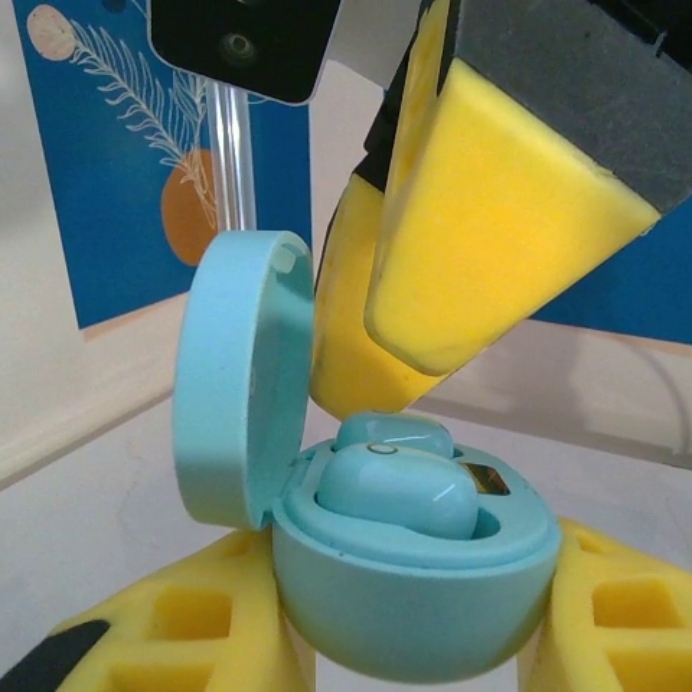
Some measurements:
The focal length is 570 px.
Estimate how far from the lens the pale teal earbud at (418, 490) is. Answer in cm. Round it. It's 7cm away.
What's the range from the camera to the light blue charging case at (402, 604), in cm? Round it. I'd estimate 6cm.
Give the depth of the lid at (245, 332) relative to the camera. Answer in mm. The depth is 60mm.
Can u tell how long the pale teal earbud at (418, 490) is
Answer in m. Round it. Somewhere around 0.02m.
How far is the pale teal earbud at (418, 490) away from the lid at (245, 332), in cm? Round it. Estimated: 3cm.
